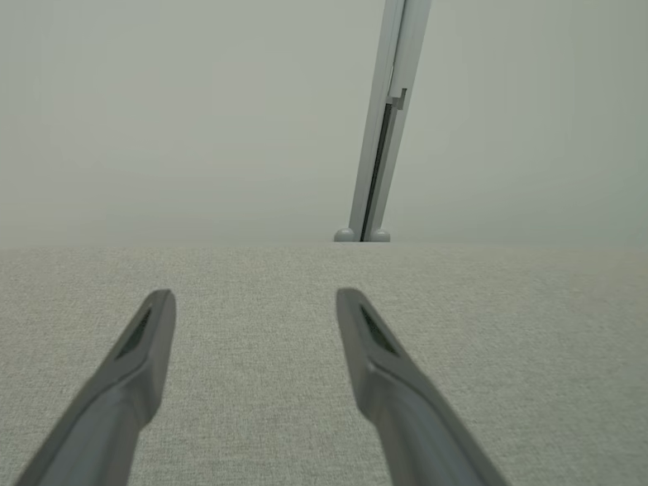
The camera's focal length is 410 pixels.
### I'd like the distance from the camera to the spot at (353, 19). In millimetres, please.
about 691 millimeters

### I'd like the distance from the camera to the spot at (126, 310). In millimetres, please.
about 321 millimeters

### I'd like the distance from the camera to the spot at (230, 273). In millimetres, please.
about 396 millimeters

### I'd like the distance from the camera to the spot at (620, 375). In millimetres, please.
about 320 millimeters

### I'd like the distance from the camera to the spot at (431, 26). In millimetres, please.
about 713 millimeters

